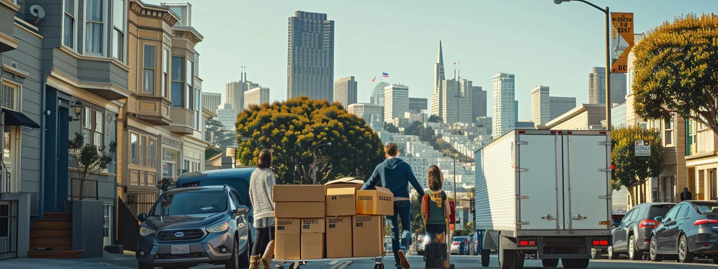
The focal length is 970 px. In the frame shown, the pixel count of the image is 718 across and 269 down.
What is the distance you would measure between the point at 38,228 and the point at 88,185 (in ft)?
18.1

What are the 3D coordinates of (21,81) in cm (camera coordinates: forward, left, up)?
(2272, 786, 125)

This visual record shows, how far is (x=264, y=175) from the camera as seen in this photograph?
14.5 m

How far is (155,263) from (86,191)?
1099 centimetres

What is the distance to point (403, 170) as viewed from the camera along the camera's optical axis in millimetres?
14531

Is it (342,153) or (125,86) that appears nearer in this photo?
(125,86)

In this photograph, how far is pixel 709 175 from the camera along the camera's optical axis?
40.7 metres

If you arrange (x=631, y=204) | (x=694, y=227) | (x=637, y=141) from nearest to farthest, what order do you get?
(x=694, y=227)
(x=637, y=141)
(x=631, y=204)

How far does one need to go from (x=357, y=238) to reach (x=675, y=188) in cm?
3475

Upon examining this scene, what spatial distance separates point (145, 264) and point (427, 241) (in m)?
5.67

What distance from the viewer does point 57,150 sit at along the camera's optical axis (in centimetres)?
2519

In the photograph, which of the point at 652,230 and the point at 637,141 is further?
the point at 637,141

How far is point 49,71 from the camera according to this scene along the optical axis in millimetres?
24036

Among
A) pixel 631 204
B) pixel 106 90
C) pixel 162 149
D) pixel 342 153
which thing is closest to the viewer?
pixel 106 90

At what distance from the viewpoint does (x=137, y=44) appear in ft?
112

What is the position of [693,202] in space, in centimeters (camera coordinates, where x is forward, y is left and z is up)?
(2099, -733, -149)

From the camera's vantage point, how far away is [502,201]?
1787cm

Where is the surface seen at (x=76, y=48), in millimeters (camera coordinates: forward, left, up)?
(25777, 7481, 2266)

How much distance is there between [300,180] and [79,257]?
41.6 m

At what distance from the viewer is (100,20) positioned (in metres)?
26.9

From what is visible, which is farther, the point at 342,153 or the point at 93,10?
the point at 342,153

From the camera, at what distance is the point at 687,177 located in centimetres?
4461

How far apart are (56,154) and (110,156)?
217 centimetres
